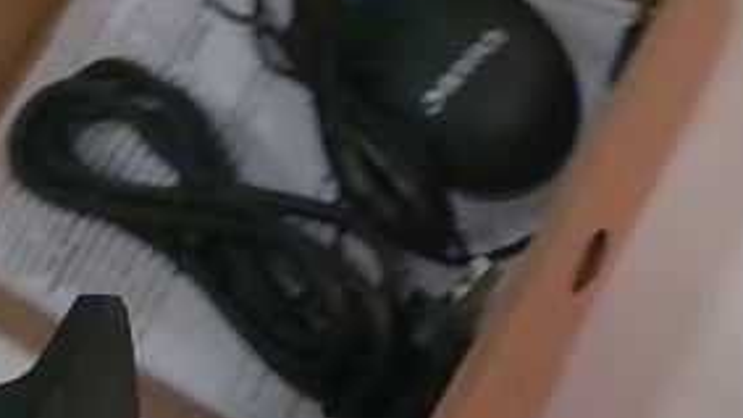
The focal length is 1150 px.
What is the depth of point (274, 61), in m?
0.382
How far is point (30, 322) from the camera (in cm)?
36.6
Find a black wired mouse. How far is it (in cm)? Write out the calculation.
Location: (460, 59)
Endpoints: (394, 111), (523, 2)
Size in pixels = √((523 − 394)² + (111 − 2)²) = 169 px
Real size ≈ 4.8 cm
Depth = focal length × real size / size in pixels = 1150 × 4.8 / 169 = 32.7 cm
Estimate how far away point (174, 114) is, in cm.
36.8
